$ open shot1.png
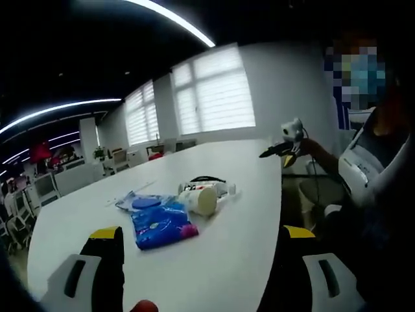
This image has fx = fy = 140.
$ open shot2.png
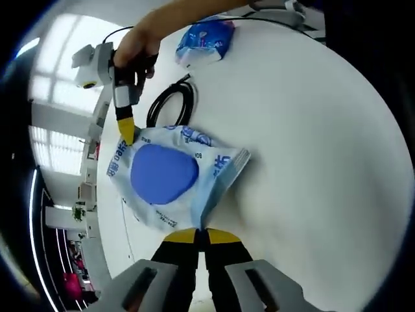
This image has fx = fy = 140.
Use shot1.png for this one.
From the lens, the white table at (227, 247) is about 0.22 meters away.
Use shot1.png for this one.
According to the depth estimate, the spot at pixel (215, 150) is 1.28 meters from the camera.
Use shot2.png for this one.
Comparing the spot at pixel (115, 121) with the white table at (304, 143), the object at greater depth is the spot at pixel (115, 121).
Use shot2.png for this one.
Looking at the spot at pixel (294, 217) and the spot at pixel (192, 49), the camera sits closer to the spot at pixel (294, 217).
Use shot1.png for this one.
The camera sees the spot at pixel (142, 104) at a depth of 3.62 meters.
